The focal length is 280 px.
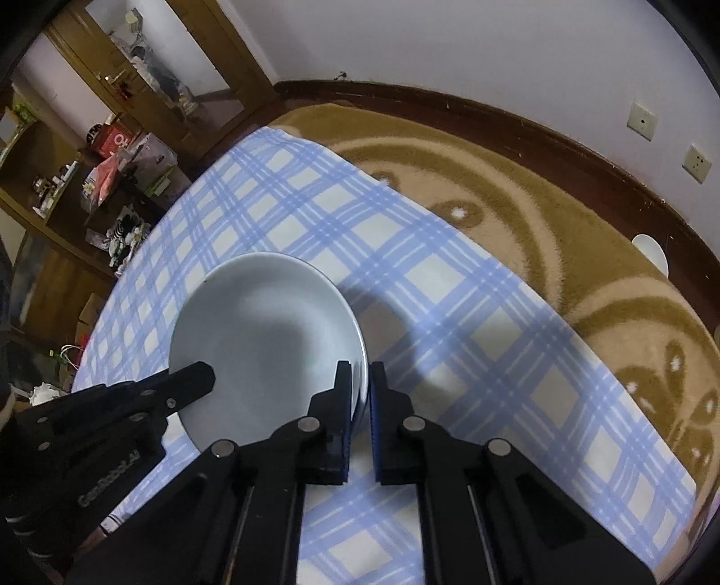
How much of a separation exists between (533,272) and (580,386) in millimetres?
82

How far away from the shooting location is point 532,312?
0.15m

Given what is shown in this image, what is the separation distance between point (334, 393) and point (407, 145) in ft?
0.78

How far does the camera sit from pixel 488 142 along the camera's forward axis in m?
0.77

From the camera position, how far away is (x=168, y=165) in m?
1.09

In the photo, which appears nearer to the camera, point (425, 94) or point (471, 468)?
point (471, 468)

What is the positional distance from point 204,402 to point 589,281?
0.846 ft

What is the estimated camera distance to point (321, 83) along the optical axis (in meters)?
1.24

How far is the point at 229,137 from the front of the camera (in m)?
1.52

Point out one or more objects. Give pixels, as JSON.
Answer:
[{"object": "small white dish", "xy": [650, 251]}]

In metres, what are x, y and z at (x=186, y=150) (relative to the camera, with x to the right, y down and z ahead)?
(-1.152, -0.992, 1.401)

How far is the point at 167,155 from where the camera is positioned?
3.489ft

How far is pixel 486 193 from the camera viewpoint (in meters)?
0.19

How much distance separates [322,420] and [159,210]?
1.43 metres

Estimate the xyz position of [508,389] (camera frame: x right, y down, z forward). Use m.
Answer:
(0.083, 0.050, 0.132)

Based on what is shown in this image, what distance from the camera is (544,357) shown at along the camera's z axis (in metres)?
0.13

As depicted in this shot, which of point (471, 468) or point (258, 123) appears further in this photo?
point (258, 123)

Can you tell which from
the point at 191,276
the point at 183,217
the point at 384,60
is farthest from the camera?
the point at 384,60
